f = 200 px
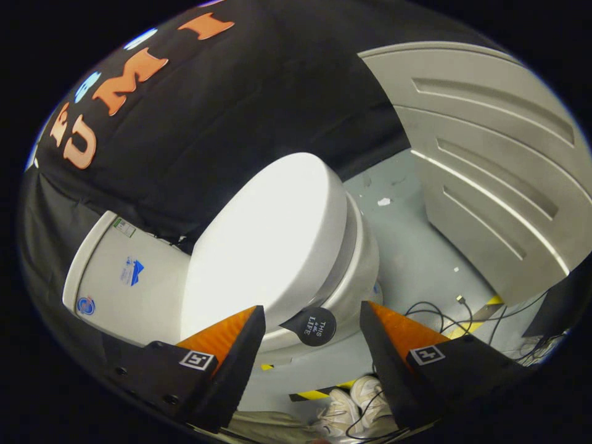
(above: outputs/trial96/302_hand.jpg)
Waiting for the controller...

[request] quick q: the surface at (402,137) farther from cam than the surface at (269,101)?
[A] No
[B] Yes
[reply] [B] Yes
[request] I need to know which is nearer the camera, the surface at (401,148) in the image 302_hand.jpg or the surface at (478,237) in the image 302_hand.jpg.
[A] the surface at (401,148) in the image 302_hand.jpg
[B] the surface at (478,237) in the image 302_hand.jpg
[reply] [B] the surface at (478,237) in the image 302_hand.jpg
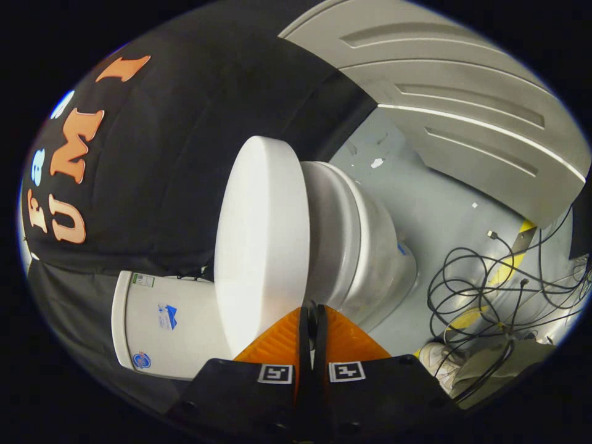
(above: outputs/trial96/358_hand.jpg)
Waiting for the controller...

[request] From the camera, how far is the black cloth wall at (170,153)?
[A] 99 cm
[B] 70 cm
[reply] [B] 70 cm
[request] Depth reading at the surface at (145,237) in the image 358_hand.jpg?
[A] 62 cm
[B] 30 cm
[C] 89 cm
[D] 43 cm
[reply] [C] 89 cm
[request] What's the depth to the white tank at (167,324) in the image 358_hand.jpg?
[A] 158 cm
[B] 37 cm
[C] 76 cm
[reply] [B] 37 cm
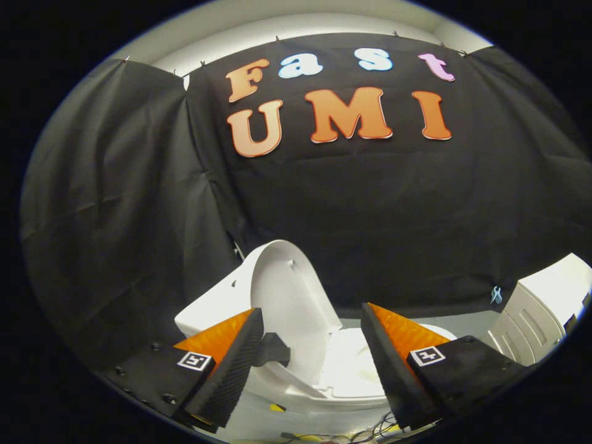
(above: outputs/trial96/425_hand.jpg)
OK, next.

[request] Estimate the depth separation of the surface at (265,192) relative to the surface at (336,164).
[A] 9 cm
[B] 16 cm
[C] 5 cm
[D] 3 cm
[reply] [B] 16 cm
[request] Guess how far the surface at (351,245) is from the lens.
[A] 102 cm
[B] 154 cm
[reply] [A] 102 cm
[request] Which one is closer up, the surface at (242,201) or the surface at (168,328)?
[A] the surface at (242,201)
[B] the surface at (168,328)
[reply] [B] the surface at (168,328)
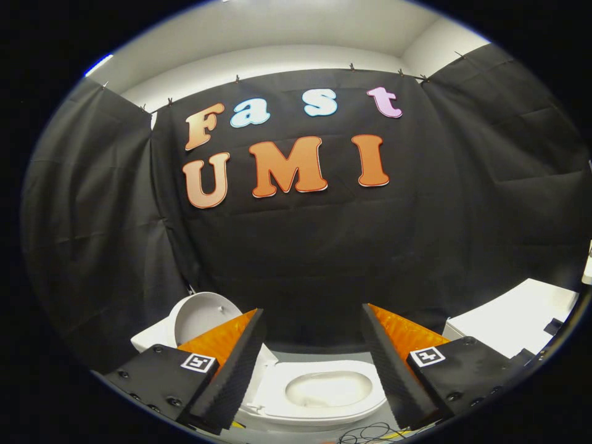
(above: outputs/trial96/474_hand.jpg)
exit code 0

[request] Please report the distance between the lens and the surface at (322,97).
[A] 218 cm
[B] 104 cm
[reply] [B] 104 cm
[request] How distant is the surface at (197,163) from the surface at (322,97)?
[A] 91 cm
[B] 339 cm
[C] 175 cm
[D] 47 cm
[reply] [A] 91 cm
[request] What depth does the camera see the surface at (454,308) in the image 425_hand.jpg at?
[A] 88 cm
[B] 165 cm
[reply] [A] 88 cm
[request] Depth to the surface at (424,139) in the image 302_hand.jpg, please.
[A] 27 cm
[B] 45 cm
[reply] [A] 27 cm
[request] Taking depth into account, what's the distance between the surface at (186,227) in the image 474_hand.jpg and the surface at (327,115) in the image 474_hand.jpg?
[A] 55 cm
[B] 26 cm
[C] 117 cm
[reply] [C] 117 cm
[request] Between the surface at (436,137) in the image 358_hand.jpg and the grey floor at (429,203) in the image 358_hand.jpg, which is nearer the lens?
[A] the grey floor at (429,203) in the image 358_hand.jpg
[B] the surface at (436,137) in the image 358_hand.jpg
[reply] [B] the surface at (436,137) in the image 358_hand.jpg
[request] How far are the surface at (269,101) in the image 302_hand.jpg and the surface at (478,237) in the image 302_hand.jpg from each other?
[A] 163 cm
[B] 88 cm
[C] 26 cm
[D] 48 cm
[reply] [B] 88 cm
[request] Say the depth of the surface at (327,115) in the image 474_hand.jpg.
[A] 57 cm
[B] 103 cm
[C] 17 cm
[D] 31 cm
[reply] [B] 103 cm
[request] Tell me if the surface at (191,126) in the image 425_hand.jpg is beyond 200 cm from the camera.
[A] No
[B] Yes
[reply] [A] No
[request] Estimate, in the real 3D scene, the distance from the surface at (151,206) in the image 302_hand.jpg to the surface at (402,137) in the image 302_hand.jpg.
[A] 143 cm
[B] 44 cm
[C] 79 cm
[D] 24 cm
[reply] [A] 143 cm
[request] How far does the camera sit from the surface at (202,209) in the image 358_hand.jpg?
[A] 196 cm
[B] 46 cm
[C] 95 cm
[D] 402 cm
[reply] [C] 95 cm
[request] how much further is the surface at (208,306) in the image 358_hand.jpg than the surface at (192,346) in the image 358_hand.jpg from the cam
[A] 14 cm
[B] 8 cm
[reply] [A] 14 cm
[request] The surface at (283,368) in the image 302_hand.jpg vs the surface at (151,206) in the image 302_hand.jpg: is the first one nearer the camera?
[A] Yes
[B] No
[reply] [A] Yes
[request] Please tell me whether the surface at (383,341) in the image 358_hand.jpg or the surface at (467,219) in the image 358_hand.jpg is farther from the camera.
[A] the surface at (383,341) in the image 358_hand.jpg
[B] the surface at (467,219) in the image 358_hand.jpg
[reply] [A] the surface at (383,341) in the image 358_hand.jpg
